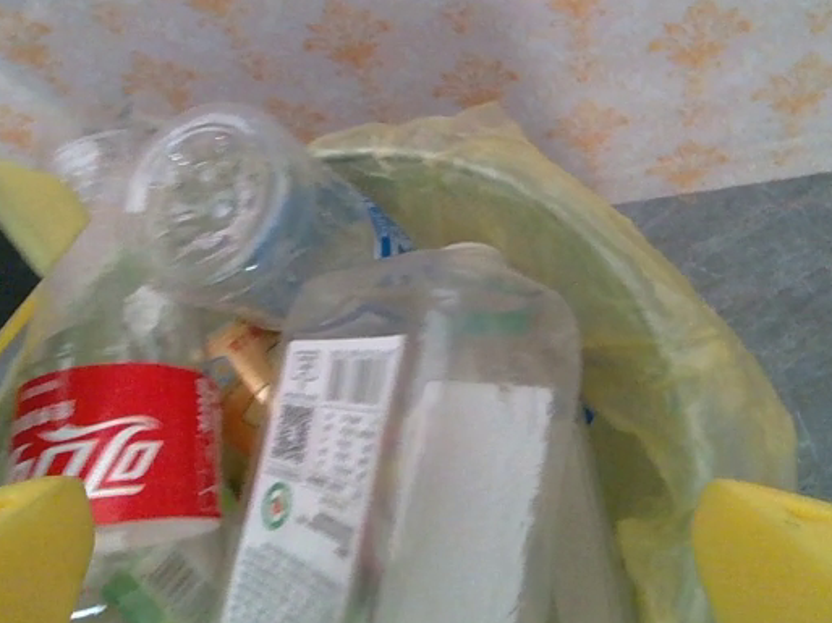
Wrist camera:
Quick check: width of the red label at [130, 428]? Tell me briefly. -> Maybe 5.9 cm.
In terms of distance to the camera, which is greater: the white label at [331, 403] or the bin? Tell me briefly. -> The bin is farther.
